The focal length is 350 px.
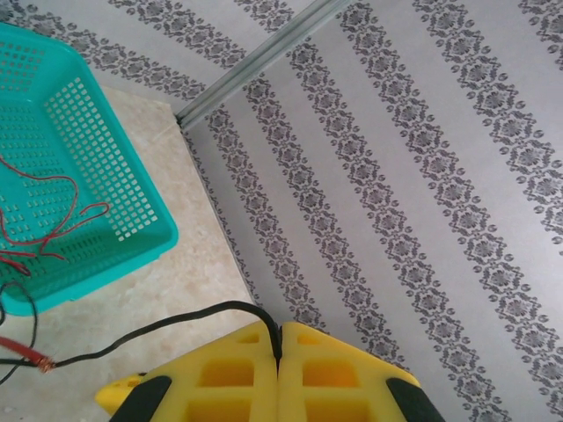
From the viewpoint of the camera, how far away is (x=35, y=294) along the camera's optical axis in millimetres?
355

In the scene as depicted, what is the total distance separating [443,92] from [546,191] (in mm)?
253

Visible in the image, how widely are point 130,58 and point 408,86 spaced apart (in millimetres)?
552

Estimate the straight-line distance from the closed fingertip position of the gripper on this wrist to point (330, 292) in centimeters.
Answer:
71.6

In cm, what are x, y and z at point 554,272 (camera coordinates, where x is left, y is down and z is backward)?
(-48.9, 10.3, -59.9)

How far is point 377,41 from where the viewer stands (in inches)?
27.94

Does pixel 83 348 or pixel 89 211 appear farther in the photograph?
pixel 89 211

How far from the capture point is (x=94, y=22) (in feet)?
1.853

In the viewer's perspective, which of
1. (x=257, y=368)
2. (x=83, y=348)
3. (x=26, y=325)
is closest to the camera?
(x=257, y=368)

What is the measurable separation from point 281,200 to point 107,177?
402 millimetres

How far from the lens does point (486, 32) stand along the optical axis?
24.51 inches

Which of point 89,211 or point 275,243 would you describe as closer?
point 89,211

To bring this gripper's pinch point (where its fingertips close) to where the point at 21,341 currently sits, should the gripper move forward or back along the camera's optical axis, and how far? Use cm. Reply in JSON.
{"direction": "forward", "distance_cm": 29.6}

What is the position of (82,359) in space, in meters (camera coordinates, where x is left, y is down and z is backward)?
(0.245, 0.184, -0.434)

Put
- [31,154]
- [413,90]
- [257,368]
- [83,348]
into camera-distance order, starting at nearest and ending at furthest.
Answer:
[257,368], [83,348], [31,154], [413,90]

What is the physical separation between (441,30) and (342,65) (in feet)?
0.646

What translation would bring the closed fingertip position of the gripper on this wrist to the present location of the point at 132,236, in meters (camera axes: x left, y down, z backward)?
(0.225, 0.000, -0.445)

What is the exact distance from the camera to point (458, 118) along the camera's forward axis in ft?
2.135

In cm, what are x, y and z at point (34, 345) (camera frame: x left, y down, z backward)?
(28.2, 15.4, -40.0)

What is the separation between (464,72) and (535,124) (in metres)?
0.154

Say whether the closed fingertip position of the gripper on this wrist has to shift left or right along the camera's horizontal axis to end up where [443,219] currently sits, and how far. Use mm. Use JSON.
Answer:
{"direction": "right", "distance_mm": 328}

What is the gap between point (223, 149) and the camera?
35.27 inches

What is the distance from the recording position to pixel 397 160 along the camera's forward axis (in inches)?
27.79

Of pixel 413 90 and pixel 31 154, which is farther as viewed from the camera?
pixel 413 90

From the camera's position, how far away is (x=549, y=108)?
0.588m

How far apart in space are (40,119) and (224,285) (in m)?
0.443

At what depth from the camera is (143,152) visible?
71.2 cm
